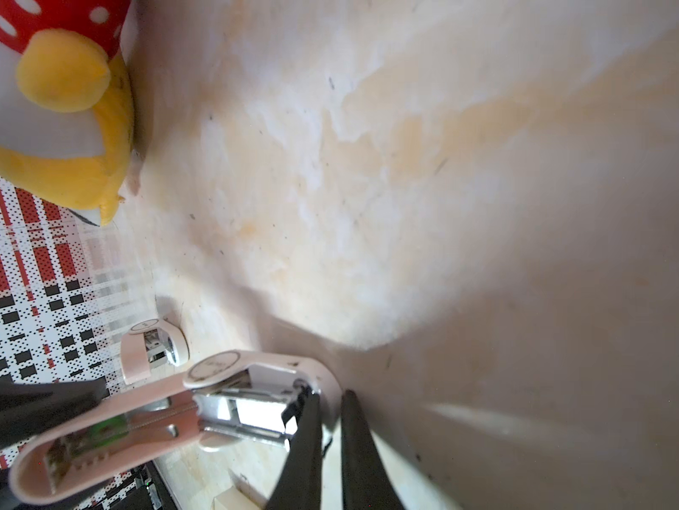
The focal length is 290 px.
what depth is the spot at 595,182 at
A rough figure will do.
=> Roughly 5cm.
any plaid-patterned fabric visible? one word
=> Yes
I want to know how far the red-yellow plush toy at 39,101 is from the camera. A rough figure will do.
=> Estimated at 11cm.
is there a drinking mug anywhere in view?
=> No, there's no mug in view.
What's the distance between the red-yellow plush toy at 39,101 and the spot at 167,174? A rough figure will do.
=> Best guess: 6cm.
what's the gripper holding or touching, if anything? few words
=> a pink stapler-like object
